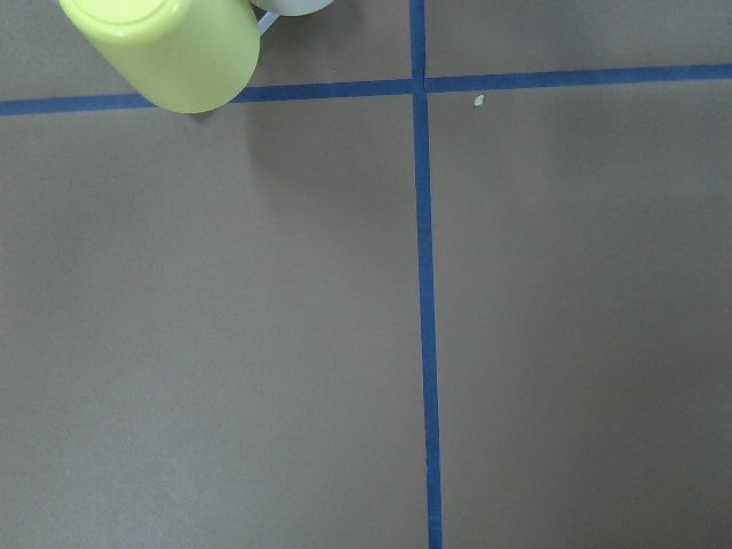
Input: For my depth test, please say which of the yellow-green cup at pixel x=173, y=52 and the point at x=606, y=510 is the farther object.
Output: The point at x=606, y=510.
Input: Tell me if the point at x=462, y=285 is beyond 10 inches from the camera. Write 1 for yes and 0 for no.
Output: 1
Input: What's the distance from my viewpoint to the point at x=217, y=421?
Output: Approx. 14.8 inches.
